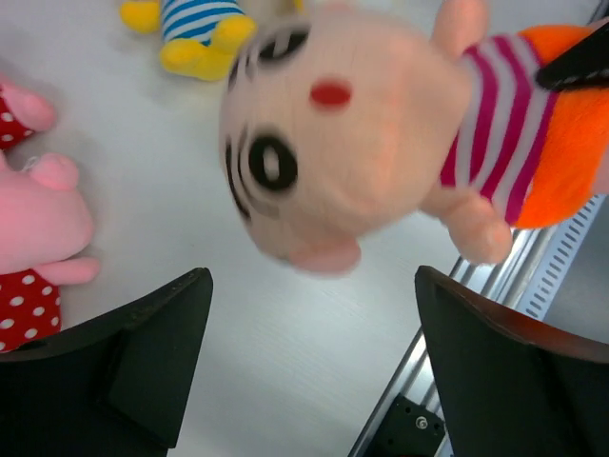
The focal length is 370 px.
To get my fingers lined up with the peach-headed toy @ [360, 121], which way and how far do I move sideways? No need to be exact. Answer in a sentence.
The horizontal offset in the image from the tool tip to the peach-headed toy @ [360, 121] is 16 millimetres right.
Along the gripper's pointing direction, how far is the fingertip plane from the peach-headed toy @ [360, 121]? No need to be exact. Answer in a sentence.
Looking down the gripper's axis, the fingertips are behind the peach-headed toy @ [360, 121] by 29 millimetres.
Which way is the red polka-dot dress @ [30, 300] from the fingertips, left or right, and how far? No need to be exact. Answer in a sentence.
For the fingers to line up with the red polka-dot dress @ [30, 300], the hand should shift 249 millimetres left.
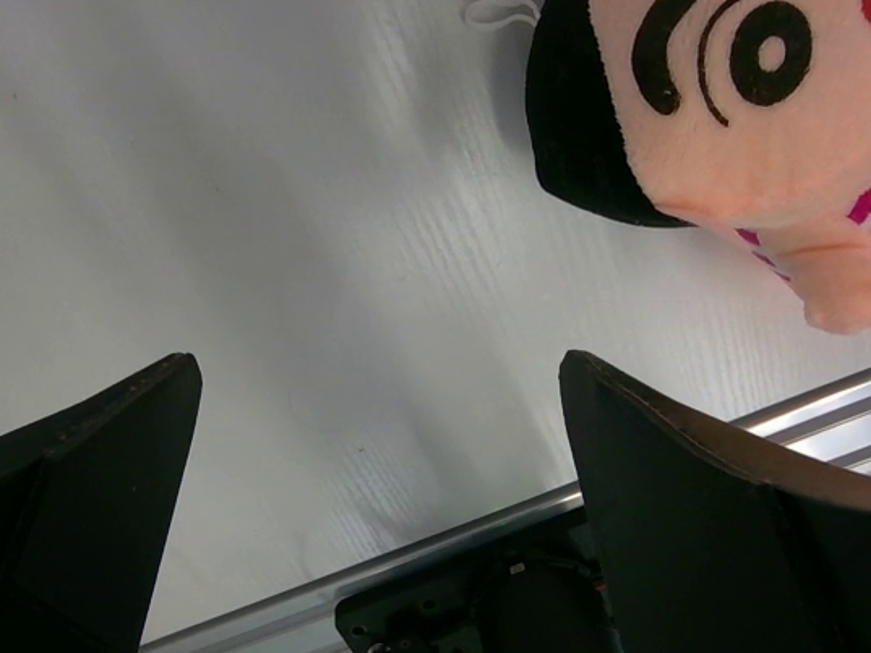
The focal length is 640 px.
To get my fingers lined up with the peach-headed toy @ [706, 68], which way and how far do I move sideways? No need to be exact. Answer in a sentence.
The horizontal offset in the image from the tool tip to the peach-headed toy @ [706, 68] is 79 millimetres right.
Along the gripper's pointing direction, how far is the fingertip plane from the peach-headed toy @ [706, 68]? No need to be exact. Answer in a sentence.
Looking down the gripper's axis, the fingertips are behind the peach-headed toy @ [706, 68] by 58 millimetres.
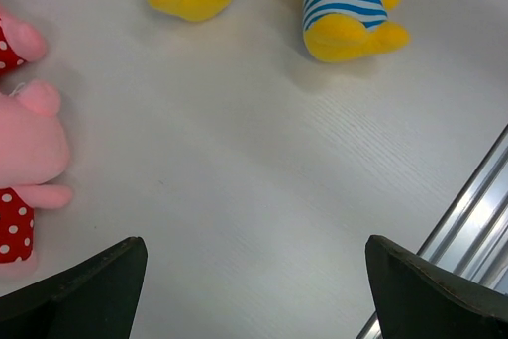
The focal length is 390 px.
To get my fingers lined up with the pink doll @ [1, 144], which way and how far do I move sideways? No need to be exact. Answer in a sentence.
The horizontal offset in the image from the tool tip to the pink doll @ [1, 144] is 222 millimetres left.
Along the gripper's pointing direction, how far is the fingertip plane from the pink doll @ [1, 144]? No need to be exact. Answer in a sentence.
Looking down the gripper's axis, the fingertips are behind the pink doll @ [1, 144] by 168 millimetres.
